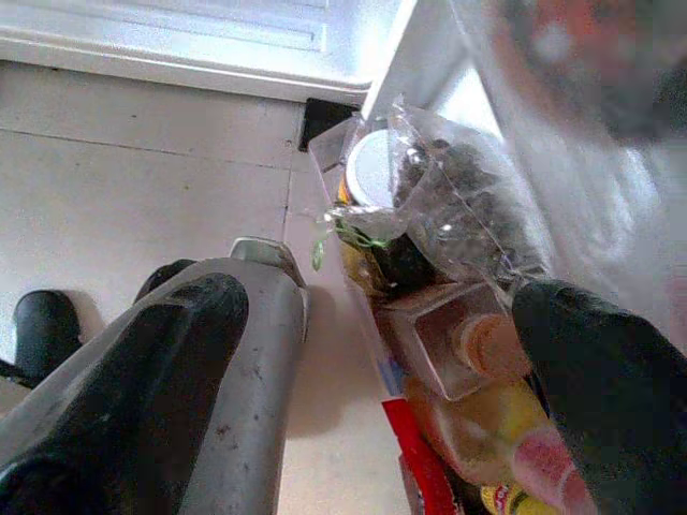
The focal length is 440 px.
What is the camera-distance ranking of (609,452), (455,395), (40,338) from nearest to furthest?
1. (609,452)
2. (455,395)
3. (40,338)

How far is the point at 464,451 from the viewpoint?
303 millimetres

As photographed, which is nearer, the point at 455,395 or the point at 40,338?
the point at 455,395

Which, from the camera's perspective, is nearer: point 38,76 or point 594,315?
point 594,315

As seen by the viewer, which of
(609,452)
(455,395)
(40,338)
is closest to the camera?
(609,452)

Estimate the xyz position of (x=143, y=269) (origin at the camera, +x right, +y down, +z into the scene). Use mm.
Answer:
(-261, 21, 564)

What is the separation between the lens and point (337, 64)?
536mm

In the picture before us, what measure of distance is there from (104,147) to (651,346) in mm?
628

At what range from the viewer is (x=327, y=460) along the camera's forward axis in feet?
1.895

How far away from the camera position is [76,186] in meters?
0.560

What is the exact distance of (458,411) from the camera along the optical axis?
0.302 meters

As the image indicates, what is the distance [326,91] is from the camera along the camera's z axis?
1.798 feet

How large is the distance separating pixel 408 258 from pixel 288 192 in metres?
0.280

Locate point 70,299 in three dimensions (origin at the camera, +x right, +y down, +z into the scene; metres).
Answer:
(-0.347, 0.059, 0.548)

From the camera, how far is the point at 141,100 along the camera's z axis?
0.556 m

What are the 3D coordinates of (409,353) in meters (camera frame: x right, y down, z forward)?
(0.051, 0.078, 0.340)

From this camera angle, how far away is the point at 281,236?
588 millimetres

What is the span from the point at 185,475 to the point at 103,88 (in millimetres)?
605

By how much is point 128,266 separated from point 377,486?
0.436 m

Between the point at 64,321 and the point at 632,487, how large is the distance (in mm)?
618

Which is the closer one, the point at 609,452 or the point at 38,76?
the point at 609,452

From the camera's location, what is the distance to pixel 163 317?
0.074 metres

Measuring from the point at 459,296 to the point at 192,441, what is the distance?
243mm
